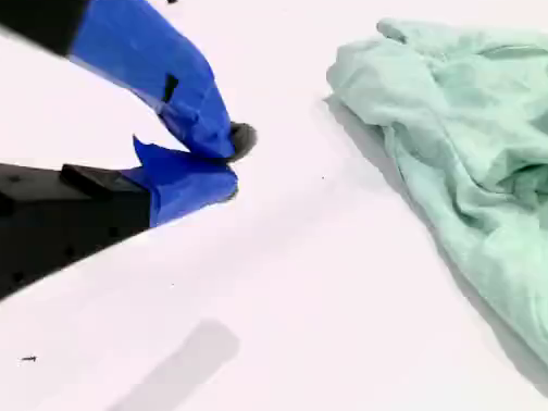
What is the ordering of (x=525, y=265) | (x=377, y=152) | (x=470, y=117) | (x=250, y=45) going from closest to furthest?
(x=525, y=265), (x=470, y=117), (x=377, y=152), (x=250, y=45)

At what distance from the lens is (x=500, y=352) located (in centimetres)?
12.1

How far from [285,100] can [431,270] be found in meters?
0.183

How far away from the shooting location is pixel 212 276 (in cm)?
16.7

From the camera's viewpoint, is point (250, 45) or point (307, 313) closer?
point (307, 313)

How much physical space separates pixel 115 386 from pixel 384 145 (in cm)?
15.7

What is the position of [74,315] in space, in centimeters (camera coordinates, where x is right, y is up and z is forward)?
(-6.8, -4.1, 16.6)

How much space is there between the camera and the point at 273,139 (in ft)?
0.830

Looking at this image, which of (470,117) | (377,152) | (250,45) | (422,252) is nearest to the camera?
(422,252)

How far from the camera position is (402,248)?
16.0cm

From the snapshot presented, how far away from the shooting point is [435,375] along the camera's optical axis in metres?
0.120

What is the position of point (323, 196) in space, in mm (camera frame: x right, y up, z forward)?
(21, 4, 196)

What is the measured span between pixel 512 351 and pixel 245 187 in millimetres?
129

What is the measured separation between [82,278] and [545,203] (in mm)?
166

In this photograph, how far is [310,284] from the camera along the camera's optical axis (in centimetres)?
15.4

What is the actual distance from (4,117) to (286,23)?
0.285m

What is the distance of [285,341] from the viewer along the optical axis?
0.449 ft

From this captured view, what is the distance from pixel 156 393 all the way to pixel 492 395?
3.33 inches

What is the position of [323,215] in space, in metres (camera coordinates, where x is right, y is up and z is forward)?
(0.020, -0.004, 0.185)

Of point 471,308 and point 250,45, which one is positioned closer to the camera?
point 471,308

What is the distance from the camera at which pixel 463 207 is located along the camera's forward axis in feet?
0.532

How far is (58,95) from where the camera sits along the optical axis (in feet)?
1.338
